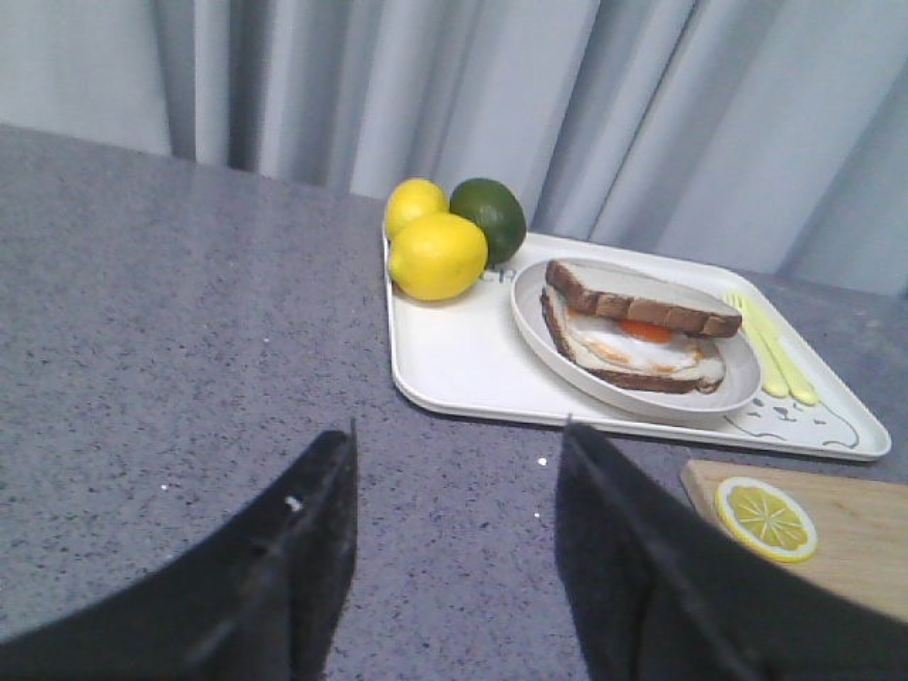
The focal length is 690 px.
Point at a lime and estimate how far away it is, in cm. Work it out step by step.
Position in the image: (488, 213)
Opposite edges: (466, 180), (515, 251)
Size in pixels = √((515 − 466)² + (251 − 180)²) = 86 px
Actual size ≈ 7.4 cm
Distance from the camera = focal length × actual size / size in pixels = 690 × 7.4 / 86 = 59.4 cm
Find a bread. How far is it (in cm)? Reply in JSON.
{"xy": [643, 298], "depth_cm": 50.1}
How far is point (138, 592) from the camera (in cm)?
7.0
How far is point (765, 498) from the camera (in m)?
0.41
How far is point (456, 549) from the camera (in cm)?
35.0
